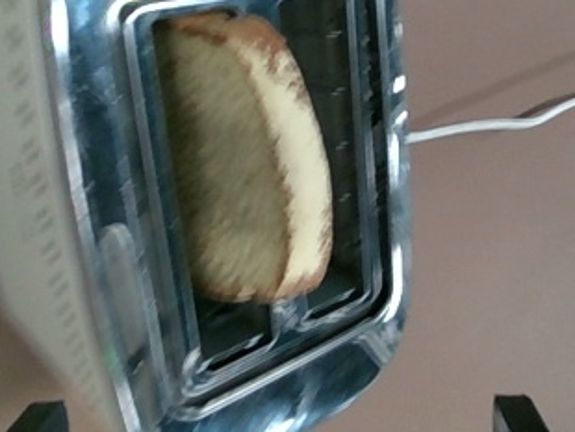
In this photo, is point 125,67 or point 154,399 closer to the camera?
point 125,67

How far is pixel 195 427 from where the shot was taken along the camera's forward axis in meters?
0.290

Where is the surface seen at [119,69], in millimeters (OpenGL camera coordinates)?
(-54, 47, -230)

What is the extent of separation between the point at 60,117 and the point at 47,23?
30 millimetres

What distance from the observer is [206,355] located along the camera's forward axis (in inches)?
11.38

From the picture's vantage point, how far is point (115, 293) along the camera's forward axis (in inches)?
10.06

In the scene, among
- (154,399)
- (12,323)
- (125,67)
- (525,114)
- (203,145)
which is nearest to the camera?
(125,67)

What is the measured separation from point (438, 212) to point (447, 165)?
0.042 m

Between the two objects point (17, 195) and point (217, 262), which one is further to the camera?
point (17, 195)

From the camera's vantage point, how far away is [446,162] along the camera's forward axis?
619mm

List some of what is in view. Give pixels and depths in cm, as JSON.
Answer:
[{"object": "brown bread", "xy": [243, 158], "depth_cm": 24.3}]

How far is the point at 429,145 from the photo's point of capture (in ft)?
1.970

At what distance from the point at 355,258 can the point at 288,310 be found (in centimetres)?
4.4

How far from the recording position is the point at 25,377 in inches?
17.25

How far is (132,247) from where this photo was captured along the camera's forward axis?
0.252 metres

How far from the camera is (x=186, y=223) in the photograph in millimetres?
274

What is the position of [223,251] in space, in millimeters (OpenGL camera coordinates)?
(-23, -12, -266)

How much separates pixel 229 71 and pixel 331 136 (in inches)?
3.28
